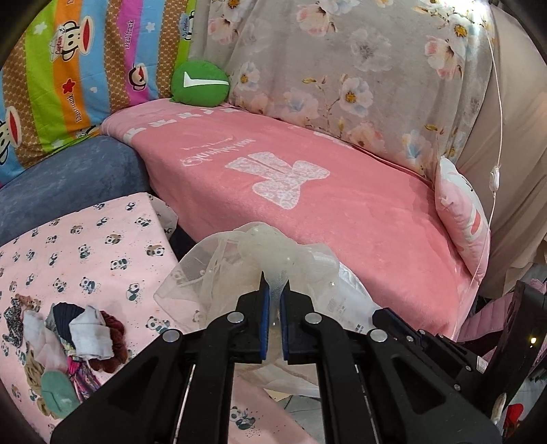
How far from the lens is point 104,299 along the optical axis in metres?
0.231

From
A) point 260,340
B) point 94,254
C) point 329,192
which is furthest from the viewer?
point 329,192

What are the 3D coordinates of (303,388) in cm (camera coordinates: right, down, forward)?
(3.6, 20.4, 19.6)

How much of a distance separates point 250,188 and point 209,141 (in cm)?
28.9

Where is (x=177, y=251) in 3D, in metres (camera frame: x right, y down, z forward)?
(-0.326, 0.100, 0.653)

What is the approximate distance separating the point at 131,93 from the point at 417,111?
1319 millimetres

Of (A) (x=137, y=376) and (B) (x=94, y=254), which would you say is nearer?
(A) (x=137, y=376)

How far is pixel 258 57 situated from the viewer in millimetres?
823

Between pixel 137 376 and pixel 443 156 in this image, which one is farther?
pixel 443 156

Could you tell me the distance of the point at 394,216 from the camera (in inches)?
19.75

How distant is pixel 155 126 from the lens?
0.656m

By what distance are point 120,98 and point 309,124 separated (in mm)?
964

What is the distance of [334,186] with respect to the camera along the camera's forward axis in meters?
0.553

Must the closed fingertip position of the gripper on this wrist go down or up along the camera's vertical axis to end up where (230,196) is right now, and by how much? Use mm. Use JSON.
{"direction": "up", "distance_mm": 90}

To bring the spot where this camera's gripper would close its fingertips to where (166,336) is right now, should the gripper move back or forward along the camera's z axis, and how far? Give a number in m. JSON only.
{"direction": "back", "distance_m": 0.066}

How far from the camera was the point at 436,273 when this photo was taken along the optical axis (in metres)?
0.378

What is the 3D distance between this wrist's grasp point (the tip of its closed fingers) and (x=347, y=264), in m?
0.276

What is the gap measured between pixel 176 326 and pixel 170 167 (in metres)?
0.425

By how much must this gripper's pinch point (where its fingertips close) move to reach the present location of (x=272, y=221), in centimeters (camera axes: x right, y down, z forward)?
(-0.2, -3.5, 28.4)

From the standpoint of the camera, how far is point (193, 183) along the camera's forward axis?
48.2 centimetres

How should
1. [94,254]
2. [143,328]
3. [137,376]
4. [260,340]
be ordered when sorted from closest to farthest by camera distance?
[137,376] < [260,340] < [143,328] < [94,254]

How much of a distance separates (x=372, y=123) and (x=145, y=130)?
915mm

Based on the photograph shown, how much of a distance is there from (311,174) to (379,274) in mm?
337

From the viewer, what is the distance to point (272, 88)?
918 millimetres

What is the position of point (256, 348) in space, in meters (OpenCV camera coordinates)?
(-0.006, 0.047, 0.067)

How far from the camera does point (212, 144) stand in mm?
606

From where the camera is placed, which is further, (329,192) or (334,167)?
(334,167)
